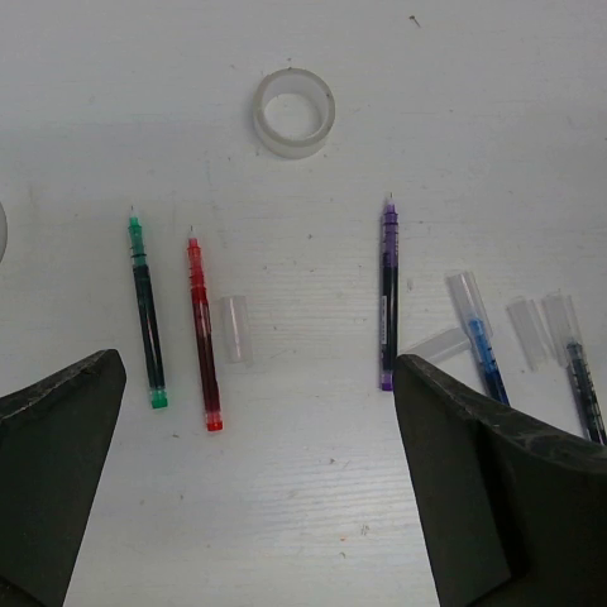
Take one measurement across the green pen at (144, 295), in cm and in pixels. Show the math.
True size ≈ 12.3 cm
Opposite edges: (132, 207), (160, 408)
Size in pixels = √((160 − 132)² + (408 − 207)²) = 203 px
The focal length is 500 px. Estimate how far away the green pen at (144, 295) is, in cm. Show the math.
Depth = focal length × true size / size in pixels = 500 × 12.3 / 203 = 30.3 cm
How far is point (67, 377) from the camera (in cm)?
11.9
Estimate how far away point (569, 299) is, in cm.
31.5
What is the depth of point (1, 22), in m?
0.313
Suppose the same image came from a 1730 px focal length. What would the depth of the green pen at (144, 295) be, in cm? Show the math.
Depth = focal length × true size / size in pixels = 1730 × 12.3 / 203 = 104.8 cm
